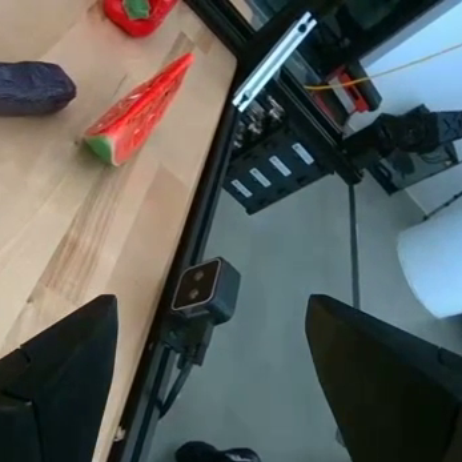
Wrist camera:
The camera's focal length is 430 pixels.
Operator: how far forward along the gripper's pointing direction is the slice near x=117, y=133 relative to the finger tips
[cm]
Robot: 22.4 centimeters
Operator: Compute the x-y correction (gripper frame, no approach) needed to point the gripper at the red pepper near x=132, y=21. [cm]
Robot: left: 5.0 centimeters and up: 12.2 centimeters
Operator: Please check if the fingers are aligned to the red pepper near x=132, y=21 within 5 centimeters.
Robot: no
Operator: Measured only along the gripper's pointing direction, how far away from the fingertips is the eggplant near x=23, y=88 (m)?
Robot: 0.228 meters
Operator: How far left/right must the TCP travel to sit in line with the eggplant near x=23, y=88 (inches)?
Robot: left: 4.5 inches
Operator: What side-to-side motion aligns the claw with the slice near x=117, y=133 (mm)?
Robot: left: 47 millimeters
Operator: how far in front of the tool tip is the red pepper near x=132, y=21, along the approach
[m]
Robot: 0.417 meters
